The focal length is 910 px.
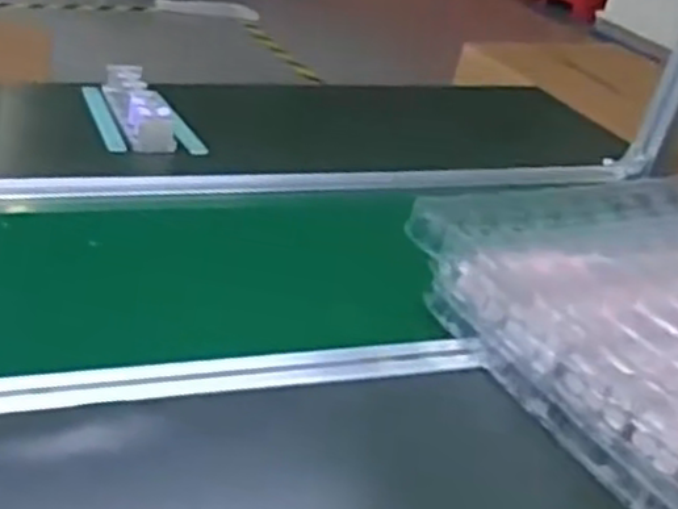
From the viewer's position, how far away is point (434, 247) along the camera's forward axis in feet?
3.217

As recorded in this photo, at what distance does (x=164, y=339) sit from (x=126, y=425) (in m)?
0.306

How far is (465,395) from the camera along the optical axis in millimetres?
899

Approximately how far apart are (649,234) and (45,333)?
2.183 feet

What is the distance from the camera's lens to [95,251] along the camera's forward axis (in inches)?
39.11

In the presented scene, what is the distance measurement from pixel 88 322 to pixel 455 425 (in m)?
0.401

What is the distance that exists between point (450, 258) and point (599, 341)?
0.182 meters

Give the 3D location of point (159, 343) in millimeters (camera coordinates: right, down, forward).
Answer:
(-208, 104, 1044)

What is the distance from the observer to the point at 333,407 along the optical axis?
33.08 inches

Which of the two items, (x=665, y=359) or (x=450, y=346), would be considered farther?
(x=450, y=346)

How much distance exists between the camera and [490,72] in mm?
2406

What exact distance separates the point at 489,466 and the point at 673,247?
0.367 metres

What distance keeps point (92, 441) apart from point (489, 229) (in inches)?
19.42

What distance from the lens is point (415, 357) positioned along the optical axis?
970 mm

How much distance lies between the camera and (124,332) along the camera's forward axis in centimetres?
102.1

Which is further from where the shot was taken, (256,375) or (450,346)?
(450,346)

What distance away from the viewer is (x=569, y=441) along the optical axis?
86.6 cm

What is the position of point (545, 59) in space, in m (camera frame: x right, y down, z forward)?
(0.519, -0.515, 2.547)

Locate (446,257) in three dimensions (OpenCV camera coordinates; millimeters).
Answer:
(101, 1, 987)

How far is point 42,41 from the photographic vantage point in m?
2.284
